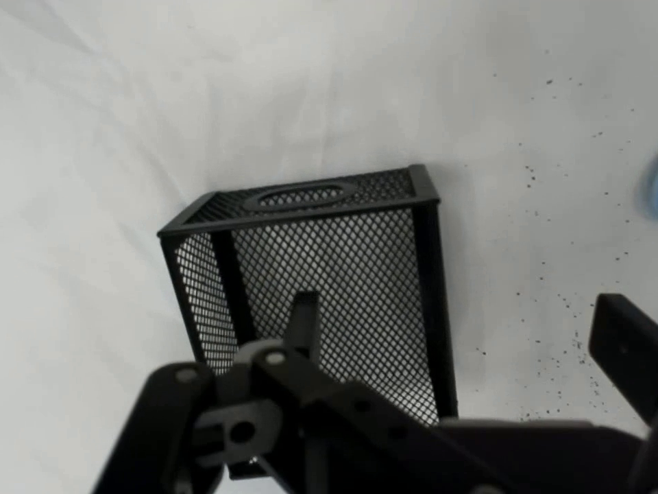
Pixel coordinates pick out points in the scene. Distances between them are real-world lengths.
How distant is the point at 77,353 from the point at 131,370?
2.9 cm

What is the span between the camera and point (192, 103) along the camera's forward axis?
22.0 cm

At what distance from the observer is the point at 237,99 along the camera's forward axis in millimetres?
218

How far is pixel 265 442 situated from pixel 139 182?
157 mm

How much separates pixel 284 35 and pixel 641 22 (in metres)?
0.14

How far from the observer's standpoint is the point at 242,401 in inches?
4.44

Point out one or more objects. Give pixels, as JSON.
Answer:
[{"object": "black mesh box", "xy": [355, 280]}]

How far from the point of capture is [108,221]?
243mm

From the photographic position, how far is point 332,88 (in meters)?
0.21

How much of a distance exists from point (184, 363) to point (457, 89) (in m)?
0.16

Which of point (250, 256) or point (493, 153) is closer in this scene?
point (493, 153)

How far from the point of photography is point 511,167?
0.706 feet

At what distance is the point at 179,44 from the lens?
0.21 meters

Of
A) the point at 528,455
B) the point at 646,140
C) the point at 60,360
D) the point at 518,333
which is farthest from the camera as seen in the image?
the point at 60,360

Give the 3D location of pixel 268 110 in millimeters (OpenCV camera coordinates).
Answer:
(-26, -59, 218)

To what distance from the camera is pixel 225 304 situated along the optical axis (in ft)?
0.77

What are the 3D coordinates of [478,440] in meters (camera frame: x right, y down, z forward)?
(0.026, 0.034, 0.086)

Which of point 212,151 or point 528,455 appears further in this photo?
point 212,151
